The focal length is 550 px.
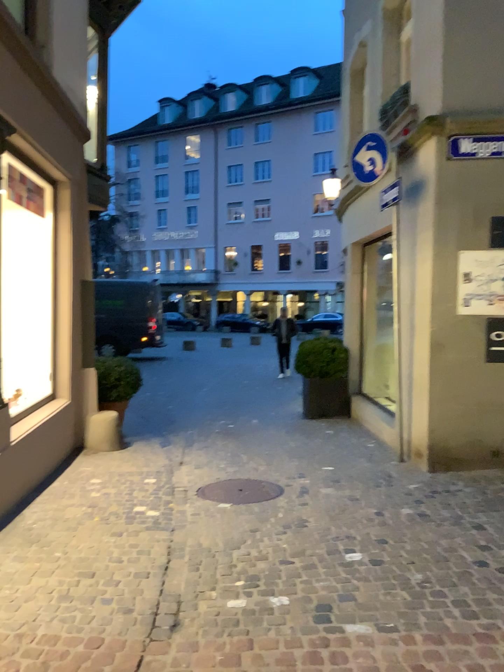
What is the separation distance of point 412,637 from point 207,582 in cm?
108

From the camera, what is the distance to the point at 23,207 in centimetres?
464

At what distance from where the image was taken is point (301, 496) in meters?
4.35

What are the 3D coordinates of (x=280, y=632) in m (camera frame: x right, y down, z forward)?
(0.13, 1.33, 2.43)

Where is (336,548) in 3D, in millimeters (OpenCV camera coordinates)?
(506, 1308, 3293)

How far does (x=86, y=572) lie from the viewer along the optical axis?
3027 millimetres

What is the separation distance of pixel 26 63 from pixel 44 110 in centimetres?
67

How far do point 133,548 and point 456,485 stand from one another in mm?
2620

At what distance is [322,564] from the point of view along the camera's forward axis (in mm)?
3084

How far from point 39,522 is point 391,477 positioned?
2.81m

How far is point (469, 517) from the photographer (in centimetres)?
377

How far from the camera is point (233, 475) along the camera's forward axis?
4.97m

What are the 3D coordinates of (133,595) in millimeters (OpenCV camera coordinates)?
(-588, 1341, 2781)

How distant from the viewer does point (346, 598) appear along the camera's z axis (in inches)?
106

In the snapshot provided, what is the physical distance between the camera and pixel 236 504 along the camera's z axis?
422 cm

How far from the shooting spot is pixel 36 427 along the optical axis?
14.9 ft
